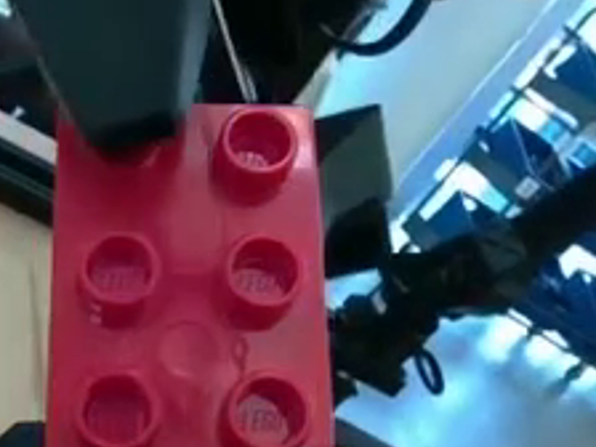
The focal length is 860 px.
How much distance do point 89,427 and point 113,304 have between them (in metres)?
0.01

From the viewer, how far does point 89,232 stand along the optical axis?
0.10 metres

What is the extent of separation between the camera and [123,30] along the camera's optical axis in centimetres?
10.2

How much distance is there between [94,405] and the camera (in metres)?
0.09

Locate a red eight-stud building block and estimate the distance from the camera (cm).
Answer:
(195, 360), 9.7 cm

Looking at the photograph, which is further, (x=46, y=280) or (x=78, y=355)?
(x=46, y=280)

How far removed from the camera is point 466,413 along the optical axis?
3.73 meters

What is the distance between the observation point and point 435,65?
4669 millimetres

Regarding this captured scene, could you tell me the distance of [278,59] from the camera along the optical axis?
19.4 cm

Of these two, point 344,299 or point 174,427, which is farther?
point 344,299

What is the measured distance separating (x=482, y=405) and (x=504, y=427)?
125 millimetres

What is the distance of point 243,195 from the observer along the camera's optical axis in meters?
0.11

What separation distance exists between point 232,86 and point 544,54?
4888 mm

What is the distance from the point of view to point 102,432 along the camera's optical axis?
0.301ft

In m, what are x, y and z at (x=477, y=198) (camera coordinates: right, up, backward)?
(0.912, 0.118, -4.928)

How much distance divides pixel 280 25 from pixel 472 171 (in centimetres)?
482.5

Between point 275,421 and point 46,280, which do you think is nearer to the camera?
point 275,421

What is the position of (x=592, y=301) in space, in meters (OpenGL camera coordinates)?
(1.587, -0.457, -5.228)
